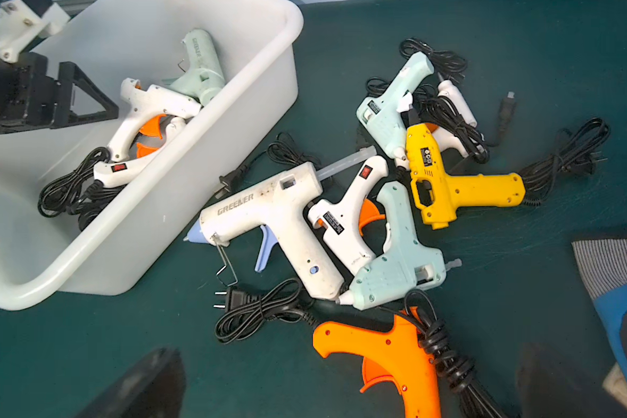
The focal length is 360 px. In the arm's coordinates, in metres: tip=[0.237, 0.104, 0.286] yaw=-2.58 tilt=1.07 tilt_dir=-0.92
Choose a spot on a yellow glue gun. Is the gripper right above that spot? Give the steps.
Yellow glue gun: pixel (452, 192)
Going straight down, the gripper lands at: (394, 413)
Offset right in the image ≈ 0.077 m
Offset up in the image ≈ 0.189 m
Image right, in the arm's axes = (cos(yaw), sin(yaw)) = (cos(-2.58), sin(-2.58)) = (-0.846, -0.533)
Image up, in the arm's axes = (-sin(yaw), cos(yaw)) = (0.533, -0.846)
Move = offset right × image right + offset up × image up = 0.077 × (-0.846, -0.533) + 0.189 × (0.533, -0.846) = (0.036, -0.201) m
Target = tip + move = (0.237, 0.104) + (0.036, -0.201) = (0.273, -0.097) m
Length of the move = √(0.036² + (-0.201)²) = 0.204 m
Lined up (within 0.02 m)? 0.204 ≥ 0.02, so no
